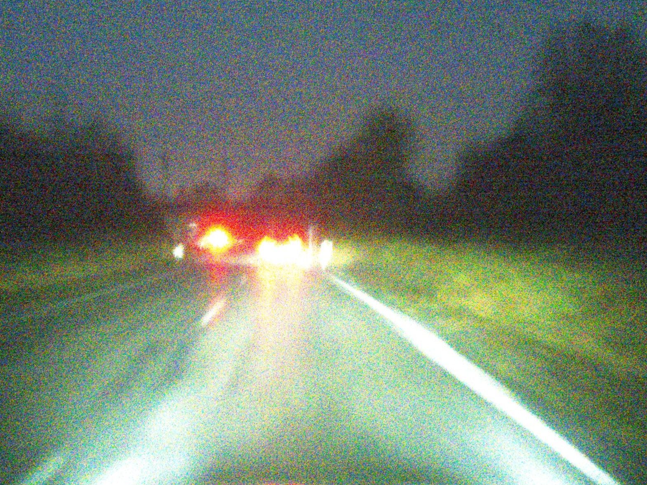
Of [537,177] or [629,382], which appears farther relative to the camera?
[537,177]

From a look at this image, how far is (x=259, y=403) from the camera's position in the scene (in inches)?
246

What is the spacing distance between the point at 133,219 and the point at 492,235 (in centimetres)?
2884

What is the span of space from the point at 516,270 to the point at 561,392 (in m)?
13.8

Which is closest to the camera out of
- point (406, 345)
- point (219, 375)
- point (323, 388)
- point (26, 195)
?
point (323, 388)

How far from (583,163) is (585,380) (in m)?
12.4

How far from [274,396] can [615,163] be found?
44.5 ft

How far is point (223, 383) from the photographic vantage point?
705cm

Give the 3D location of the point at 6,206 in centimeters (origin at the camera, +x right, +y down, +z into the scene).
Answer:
(-1149, -124, 2392)

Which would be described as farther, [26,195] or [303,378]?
[26,195]

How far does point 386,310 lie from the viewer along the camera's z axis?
14.7 meters

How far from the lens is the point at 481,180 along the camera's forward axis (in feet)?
97.9

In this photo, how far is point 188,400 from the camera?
6.37m

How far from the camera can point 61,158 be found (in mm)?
34137

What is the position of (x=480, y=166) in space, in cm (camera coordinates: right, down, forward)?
(698, -323, 2975)

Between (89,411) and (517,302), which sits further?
(517,302)

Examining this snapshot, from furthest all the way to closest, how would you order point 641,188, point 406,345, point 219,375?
1. point 641,188
2. point 406,345
3. point 219,375

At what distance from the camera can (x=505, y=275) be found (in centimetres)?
2072

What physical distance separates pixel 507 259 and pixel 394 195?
2504 centimetres

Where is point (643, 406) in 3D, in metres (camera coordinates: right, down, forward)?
(3.24, 1.57, 6.80)

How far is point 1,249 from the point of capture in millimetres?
23562

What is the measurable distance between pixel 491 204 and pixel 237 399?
19273mm

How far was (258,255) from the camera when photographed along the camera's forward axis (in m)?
32.3
